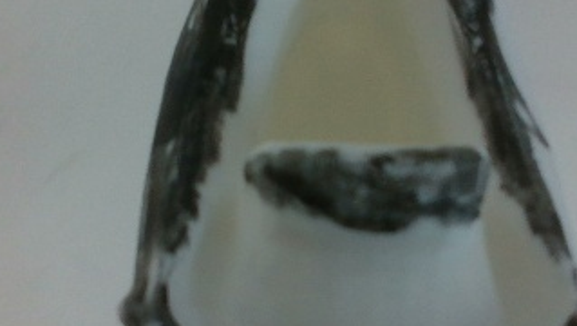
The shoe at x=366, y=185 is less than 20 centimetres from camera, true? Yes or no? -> yes
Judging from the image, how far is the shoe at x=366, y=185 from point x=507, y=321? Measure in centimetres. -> 2.9
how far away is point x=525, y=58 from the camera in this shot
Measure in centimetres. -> 29.6
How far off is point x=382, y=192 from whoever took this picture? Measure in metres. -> 0.086
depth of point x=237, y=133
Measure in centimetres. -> 10.9
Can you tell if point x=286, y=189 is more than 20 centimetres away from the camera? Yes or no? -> no
